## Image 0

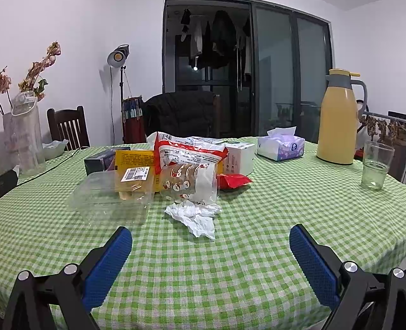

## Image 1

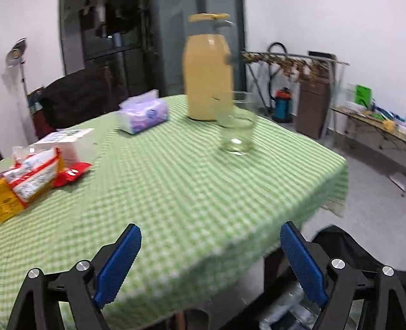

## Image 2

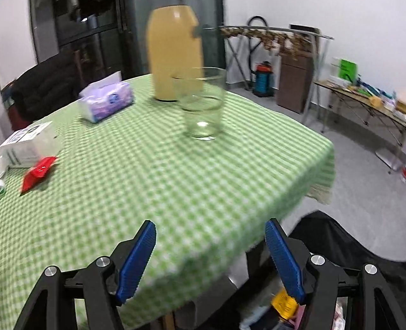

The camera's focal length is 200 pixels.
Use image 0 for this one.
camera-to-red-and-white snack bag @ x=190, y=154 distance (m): 0.35
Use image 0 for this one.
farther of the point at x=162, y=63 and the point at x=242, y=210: point at x=162, y=63
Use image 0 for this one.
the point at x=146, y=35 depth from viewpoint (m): 1.77
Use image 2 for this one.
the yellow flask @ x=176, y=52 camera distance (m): 0.40
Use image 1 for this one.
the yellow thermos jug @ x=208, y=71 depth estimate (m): 0.48
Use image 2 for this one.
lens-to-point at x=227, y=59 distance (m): 2.49
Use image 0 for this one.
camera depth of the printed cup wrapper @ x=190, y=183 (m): 0.30
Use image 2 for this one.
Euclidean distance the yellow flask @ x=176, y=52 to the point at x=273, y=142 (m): 0.30
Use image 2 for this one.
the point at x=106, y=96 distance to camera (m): 0.42
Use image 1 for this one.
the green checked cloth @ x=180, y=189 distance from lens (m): 0.29
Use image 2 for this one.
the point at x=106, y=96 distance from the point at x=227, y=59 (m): 2.52
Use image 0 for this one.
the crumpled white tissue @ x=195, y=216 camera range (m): 0.27
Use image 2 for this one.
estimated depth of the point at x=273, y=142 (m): 0.30
